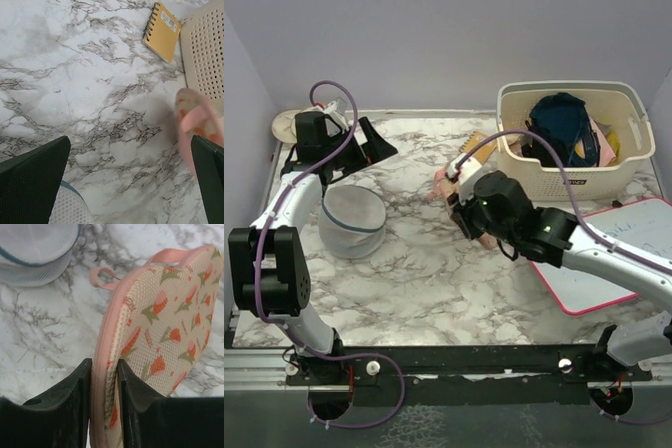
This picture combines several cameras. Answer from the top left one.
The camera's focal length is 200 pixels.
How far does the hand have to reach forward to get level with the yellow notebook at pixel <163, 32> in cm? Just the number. 31.8
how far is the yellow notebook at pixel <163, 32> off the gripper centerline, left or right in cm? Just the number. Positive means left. -5.9
